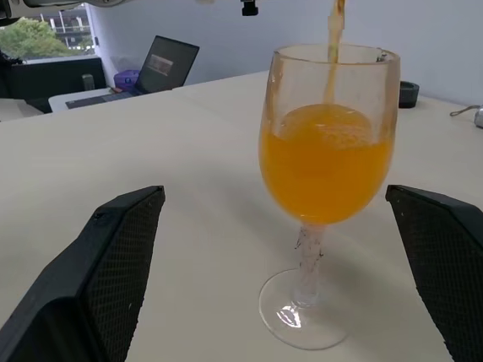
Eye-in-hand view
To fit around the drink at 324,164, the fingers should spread 70 mm.
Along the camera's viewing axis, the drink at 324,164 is 165 mm out.
